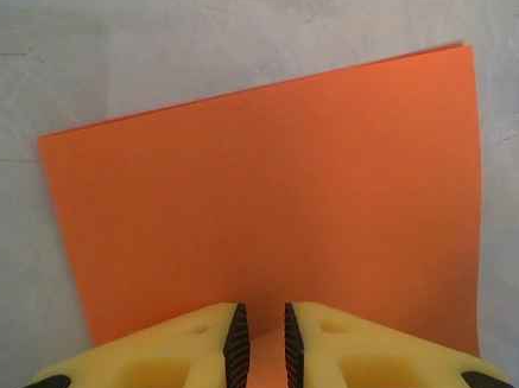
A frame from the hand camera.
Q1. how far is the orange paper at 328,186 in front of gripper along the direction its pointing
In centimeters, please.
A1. 1.5 centimeters

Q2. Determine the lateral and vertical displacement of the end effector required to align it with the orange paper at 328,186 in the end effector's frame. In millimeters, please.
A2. 14 millimeters right, then 23 millimeters up

